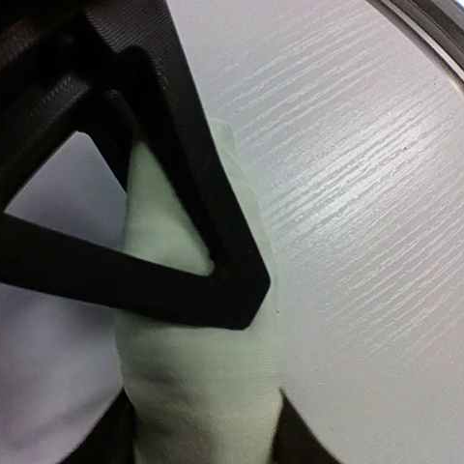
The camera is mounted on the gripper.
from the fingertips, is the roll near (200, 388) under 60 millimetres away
Yes.
